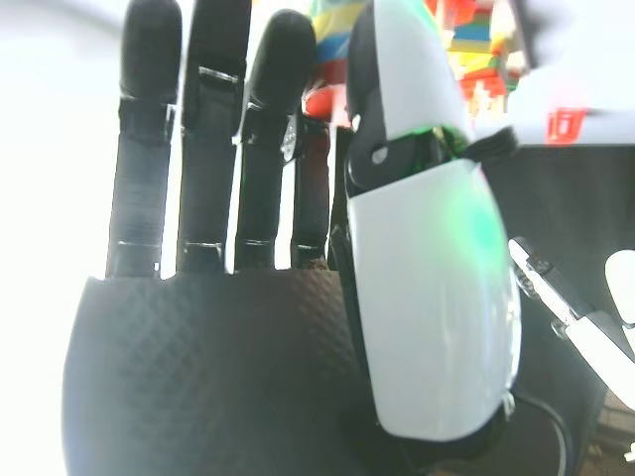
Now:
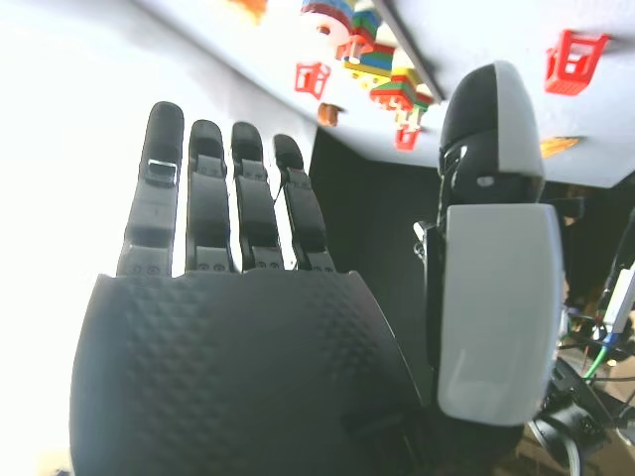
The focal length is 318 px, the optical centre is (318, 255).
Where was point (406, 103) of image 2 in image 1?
[498, 86]
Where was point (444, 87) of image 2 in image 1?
[540, 51]
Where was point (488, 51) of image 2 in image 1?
out of view
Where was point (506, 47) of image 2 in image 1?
out of view
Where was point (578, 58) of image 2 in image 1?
out of view
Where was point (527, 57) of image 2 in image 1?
out of view
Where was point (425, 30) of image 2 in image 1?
out of view
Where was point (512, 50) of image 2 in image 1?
out of view
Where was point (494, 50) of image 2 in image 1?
out of view
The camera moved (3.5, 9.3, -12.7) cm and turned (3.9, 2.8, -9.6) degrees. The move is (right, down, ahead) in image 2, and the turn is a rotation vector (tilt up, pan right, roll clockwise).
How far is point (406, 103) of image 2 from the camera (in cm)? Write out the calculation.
In image 1: (498, 86)
Lens distortion: too large to triangulate
Depth ≈ 35.9 cm
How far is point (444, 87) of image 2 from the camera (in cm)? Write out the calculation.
In image 1: (540, 51)
Lens distortion: too large to triangulate
Depth ≈ 38.3 cm
